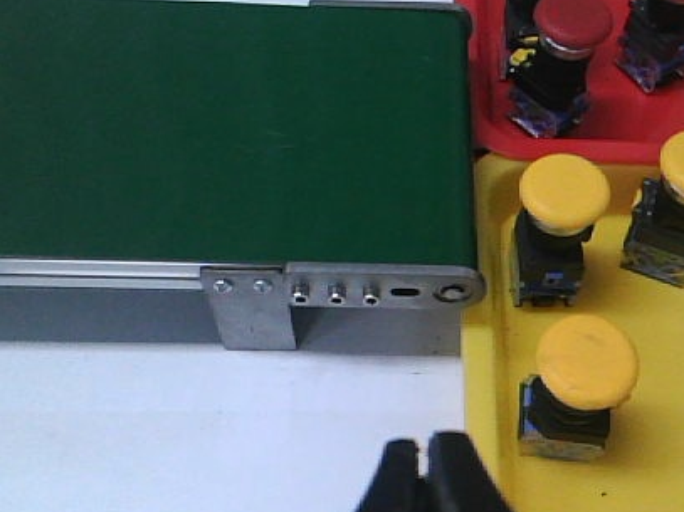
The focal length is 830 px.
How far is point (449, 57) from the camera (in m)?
0.39
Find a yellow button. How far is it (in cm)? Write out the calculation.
Location: (587, 361)
Edges: (536, 362), (637, 362)
Size in the image = 637 − 536 = 101 px
Real size ≈ 3.7 cm
Distance = focal length × real size / size in the image = 830 × 3.7 / 101 = 30.4 cm
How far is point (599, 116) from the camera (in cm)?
46.3
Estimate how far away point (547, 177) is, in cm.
34.5
